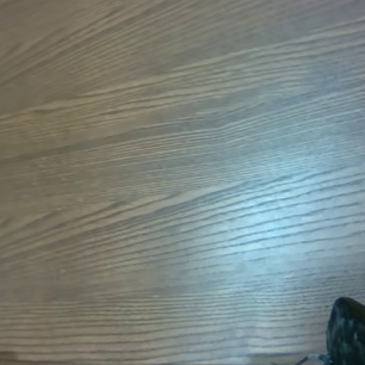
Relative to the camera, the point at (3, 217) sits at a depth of 546 millimeters.
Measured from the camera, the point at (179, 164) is 477 millimeters away.
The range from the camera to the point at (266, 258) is 430 millimeters.
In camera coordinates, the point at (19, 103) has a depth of 575 millimeters.
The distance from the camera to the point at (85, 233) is 500 millimeters.
